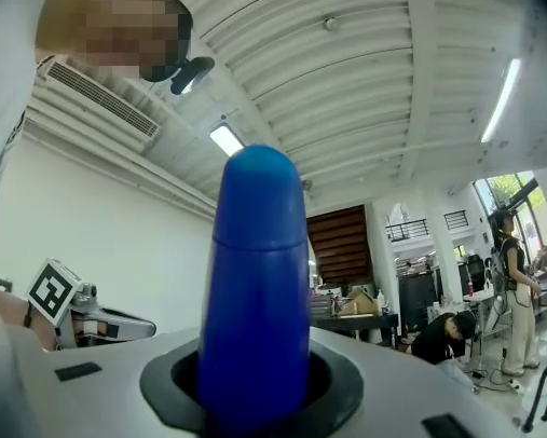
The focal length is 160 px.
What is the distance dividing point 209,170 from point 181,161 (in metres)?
0.410

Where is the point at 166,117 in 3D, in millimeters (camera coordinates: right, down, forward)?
(-1062, -1095, 1363)

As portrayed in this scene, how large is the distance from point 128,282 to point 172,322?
2.575 ft

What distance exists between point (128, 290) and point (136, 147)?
1573 millimetres

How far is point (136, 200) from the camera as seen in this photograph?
1.656 metres

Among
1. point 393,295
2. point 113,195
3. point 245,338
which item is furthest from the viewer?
point 393,295

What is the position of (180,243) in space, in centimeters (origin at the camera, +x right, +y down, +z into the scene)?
(-134.5, 33.3, 212.2)

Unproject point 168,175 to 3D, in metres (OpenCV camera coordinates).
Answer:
(-1.213, -0.546, 1.685)

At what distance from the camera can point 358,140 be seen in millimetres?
1894

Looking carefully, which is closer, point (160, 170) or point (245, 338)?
point (245, 338)

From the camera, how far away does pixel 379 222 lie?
8.444 feet

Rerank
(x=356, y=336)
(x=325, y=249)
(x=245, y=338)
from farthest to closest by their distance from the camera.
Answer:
(x=325, y=249) → (x=356, y=336) → (x=245, y=338)

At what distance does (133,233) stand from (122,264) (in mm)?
397

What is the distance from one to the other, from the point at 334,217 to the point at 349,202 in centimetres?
71.5

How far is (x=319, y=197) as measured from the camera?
298.1cm

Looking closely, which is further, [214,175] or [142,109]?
[214,175]

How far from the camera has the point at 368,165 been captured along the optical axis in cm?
230.6

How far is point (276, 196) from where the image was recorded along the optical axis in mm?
68

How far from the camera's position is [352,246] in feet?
11.952

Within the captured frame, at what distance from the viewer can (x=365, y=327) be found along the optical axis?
5.136 ft

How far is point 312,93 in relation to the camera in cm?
137.8

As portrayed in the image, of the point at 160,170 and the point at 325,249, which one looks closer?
the point at 160,170

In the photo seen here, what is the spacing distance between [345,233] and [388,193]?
1263 mm
